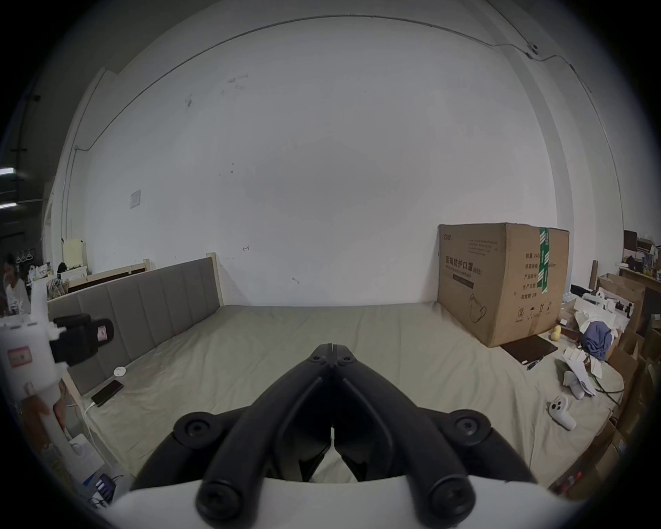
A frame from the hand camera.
### distance camera point 373,306
Use centimetres. Number only.
117.8

### Between point 457,172 and point 166,206, which is at greater depth?
point 166,206

### What's the distance from my viewpoint to point 395,112 in centimetres? Number only.
100.0

### Would point 413,293 be more than 70 centimeters from the camera in this shot?
Yes

### i need the depth for point 279,228
Use centimetres. Number only.
119.4

